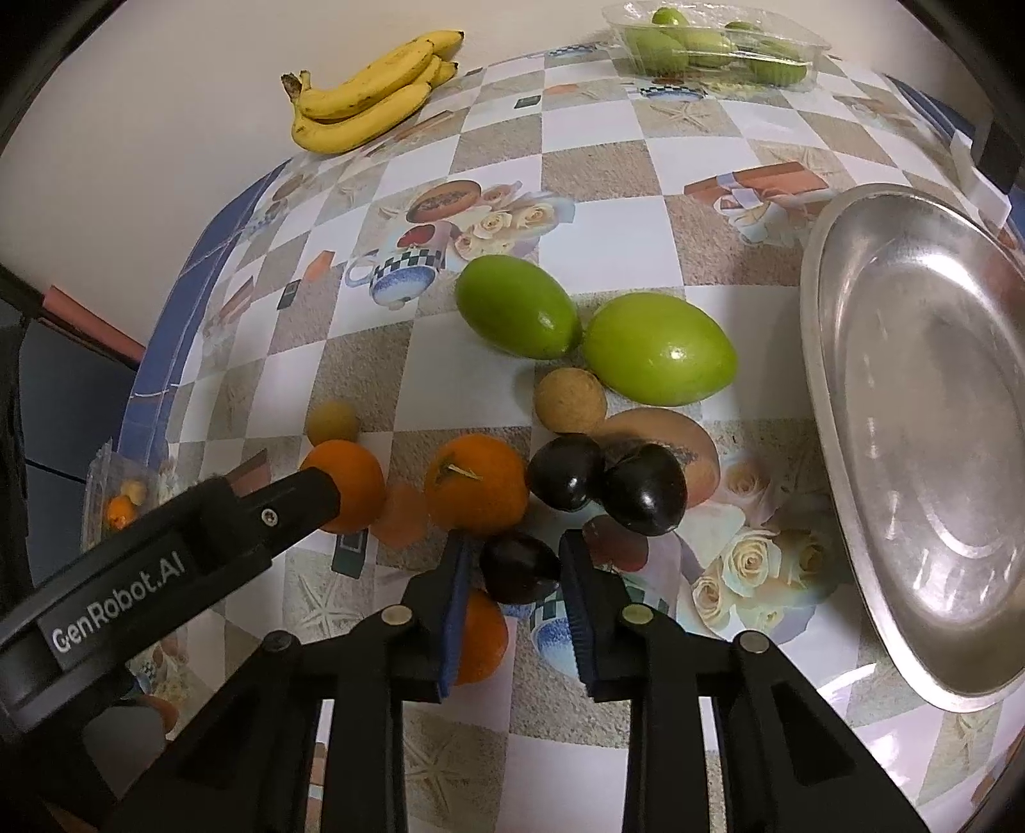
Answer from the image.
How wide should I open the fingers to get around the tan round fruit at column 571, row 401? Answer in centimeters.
2.5 cm
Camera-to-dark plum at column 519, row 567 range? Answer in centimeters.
11.9 cm
